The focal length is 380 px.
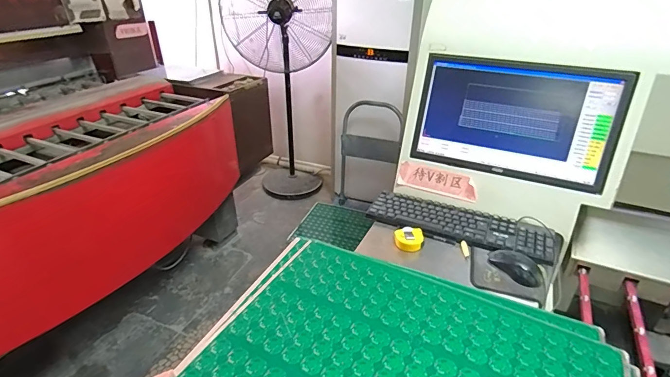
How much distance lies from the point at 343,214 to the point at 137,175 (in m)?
1.16

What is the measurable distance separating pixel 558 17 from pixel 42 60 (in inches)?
81.86

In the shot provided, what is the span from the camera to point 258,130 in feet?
6.63

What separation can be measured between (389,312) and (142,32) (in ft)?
7.13

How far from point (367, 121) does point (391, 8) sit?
0.58 m

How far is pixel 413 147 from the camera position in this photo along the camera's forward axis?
1.02 metres

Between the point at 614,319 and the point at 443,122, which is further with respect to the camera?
the point at 614,319

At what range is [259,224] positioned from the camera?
7.841 feet

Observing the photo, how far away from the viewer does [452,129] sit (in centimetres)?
96.9

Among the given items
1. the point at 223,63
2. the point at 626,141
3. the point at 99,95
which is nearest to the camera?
the point at 626,141

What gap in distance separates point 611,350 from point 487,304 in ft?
0.58

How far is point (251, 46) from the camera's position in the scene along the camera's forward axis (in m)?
2.36

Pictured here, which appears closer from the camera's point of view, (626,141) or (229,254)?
(626,141)

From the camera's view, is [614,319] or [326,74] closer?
[614,319]

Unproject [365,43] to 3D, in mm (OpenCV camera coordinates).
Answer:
(164, -770, 2030)

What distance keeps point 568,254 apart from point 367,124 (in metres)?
1.35

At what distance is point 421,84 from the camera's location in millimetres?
986

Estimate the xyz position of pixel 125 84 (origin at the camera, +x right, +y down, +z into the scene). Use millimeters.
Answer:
(-939, -468, 1717)

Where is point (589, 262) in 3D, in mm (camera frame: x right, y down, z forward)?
(623, 181, 939)

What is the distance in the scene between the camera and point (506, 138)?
926 millimetres

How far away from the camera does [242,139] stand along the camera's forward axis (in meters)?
1.99

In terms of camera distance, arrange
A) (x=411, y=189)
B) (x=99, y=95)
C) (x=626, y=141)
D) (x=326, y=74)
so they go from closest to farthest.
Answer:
(x=626, y=141) < (x=411, y=189) < (x=99, y=95) < (x=326, y=74)

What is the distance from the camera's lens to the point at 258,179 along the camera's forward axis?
2795 mm
